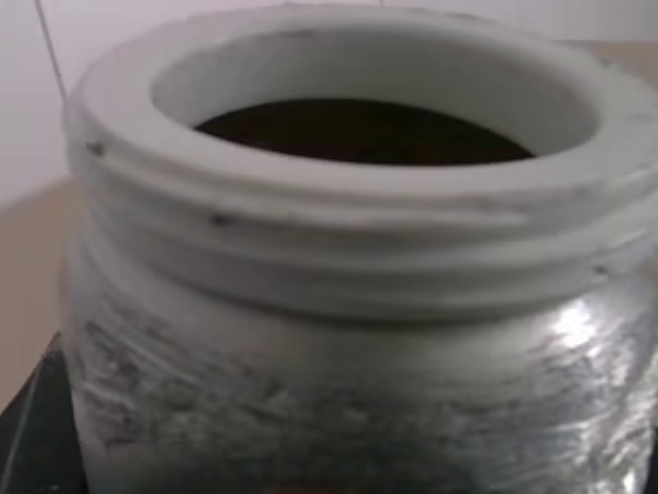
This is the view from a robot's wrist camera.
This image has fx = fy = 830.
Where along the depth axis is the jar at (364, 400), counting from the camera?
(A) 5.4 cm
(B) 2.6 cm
A
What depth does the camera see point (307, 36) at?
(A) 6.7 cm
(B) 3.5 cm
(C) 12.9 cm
A
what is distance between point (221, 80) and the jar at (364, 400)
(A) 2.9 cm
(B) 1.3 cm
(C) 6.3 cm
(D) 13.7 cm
A
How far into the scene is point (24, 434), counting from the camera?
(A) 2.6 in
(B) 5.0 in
A
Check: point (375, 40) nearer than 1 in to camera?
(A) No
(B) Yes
A
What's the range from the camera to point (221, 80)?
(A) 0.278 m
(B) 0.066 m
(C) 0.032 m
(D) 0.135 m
B
